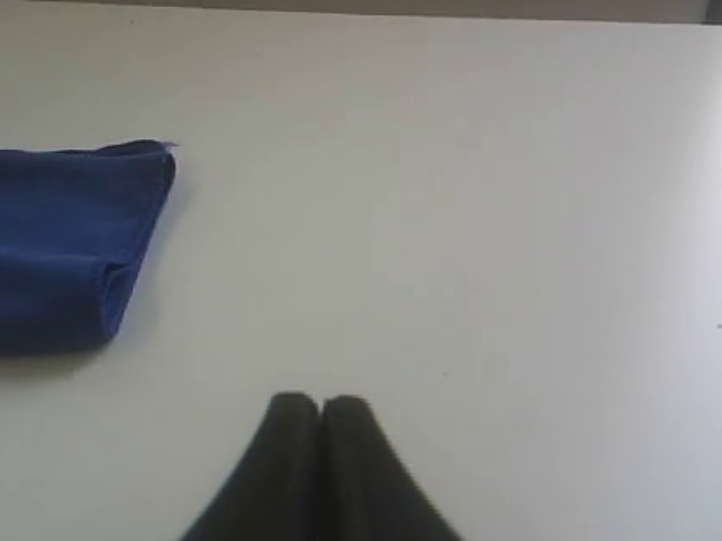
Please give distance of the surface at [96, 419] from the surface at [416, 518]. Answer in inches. I'd say 10.8 inches.
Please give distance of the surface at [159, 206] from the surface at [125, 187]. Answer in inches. I'd say 1.0 inches.
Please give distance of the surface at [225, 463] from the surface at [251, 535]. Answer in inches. I'd say 9.7 inches.
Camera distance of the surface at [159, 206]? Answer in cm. 44.4 centimetres from the camera.
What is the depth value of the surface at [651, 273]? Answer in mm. 426 millimetres, roughly.
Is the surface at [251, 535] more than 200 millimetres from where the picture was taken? No.
